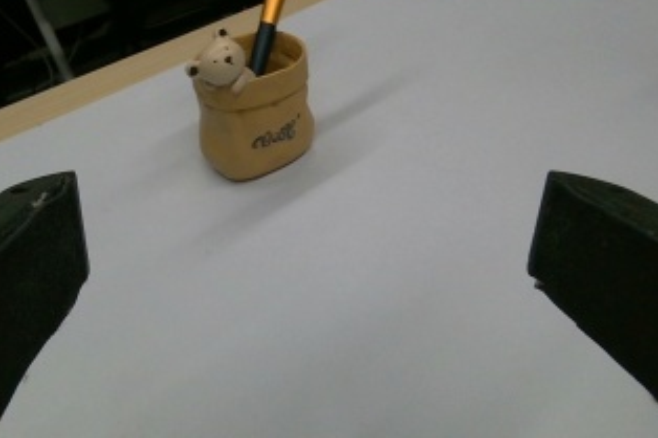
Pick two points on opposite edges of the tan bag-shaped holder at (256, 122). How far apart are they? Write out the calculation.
Actual size ≈ 6.9 cm
Edge pixels: (202, 112), (307, 101)
Size in pixels = √((307 - 202)² + (112 - 101)²) = 106 px
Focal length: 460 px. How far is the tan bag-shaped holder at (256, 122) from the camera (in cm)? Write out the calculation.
Distance from the camera = focal length · actual size / size in pixels = 460 · 6.9 / 106 = 29.9 cm
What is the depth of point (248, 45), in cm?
32.5
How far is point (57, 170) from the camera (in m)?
0.352
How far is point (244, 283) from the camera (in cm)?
25.8
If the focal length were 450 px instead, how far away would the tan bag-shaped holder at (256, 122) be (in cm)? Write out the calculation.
Distance from the camera = focal length · actual size / size in pixels = 450 · 6.9 / 106 = 29.3 cm
